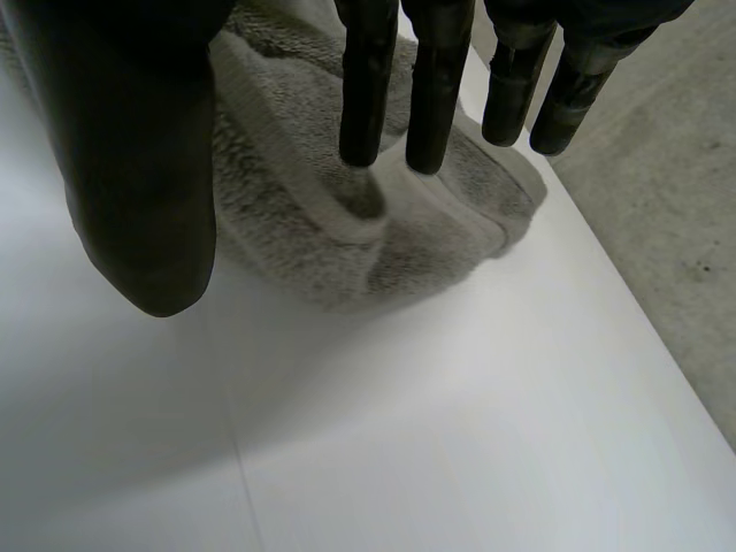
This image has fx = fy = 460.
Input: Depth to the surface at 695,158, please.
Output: 50.2 centimeters
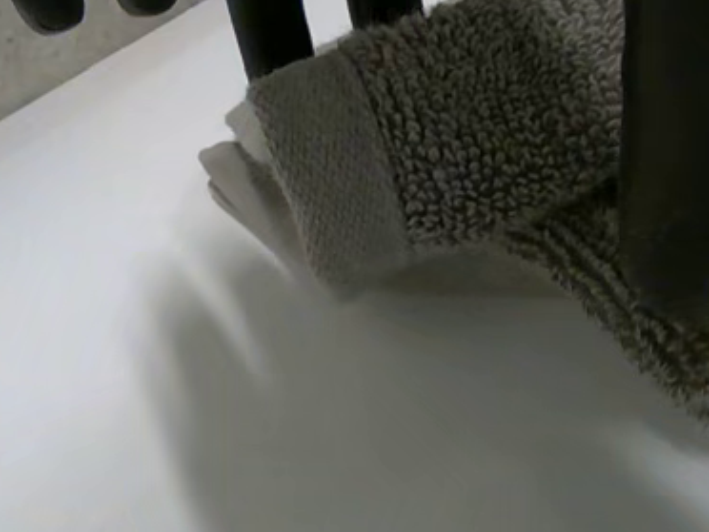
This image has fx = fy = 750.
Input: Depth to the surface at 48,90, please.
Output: 62.5 centimeters
